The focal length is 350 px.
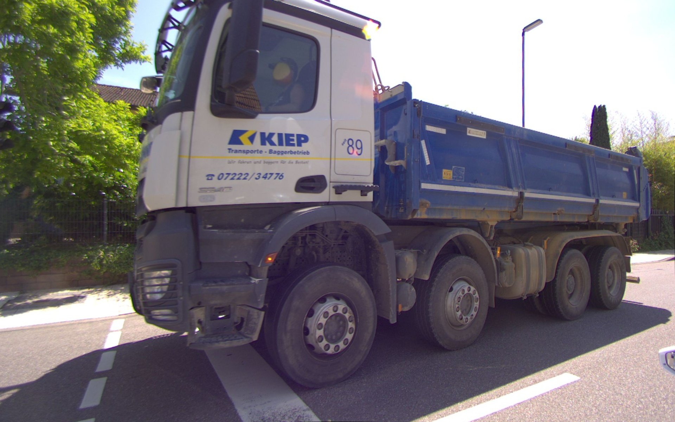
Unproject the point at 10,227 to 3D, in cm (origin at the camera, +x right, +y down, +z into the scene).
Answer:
(-657, 26, 689)

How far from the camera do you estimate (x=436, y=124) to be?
153 inches

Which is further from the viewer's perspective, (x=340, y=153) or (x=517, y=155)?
(x=517, y=155)

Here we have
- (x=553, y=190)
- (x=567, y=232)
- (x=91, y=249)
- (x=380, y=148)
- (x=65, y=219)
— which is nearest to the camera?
(x=380, y=148)

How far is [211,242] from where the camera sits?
291 cm

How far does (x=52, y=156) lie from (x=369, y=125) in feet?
21.5

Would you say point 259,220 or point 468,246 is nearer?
point 259,220

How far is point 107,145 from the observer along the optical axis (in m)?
6.31

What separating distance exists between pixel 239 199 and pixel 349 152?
1099 millimetres

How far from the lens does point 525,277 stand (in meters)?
4.61

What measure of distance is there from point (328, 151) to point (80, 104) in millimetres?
6827

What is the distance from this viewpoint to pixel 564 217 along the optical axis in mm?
5338

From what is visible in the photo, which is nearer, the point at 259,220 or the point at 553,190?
the point at 259,220

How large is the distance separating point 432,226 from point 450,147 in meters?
1.23

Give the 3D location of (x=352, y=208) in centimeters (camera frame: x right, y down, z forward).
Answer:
(12, -5, 336)

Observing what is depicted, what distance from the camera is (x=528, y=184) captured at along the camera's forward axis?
463 centimetres

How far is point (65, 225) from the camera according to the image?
841cm

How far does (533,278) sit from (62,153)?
913 cm

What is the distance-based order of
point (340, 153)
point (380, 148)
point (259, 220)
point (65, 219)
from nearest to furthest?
point (259, 220) → point (340, 153) → point (380, 148) → point (65, 219)

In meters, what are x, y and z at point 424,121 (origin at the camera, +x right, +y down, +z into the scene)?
(0.99, -1.03, 4.07)

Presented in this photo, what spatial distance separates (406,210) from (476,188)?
838mm

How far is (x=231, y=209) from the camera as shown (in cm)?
281

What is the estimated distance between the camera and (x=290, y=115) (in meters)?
2.90
